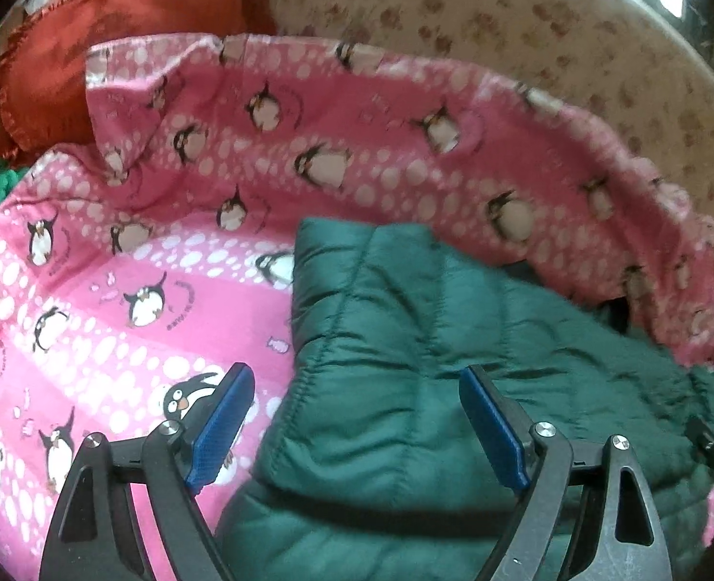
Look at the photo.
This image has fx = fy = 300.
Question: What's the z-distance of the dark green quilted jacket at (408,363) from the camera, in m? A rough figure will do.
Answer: 0.13 m

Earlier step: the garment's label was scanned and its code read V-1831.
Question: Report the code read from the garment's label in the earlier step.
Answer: V-1831

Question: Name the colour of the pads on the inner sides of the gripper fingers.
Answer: Blue

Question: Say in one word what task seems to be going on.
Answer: Folding

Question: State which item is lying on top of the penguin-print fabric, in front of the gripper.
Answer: The quilted green item

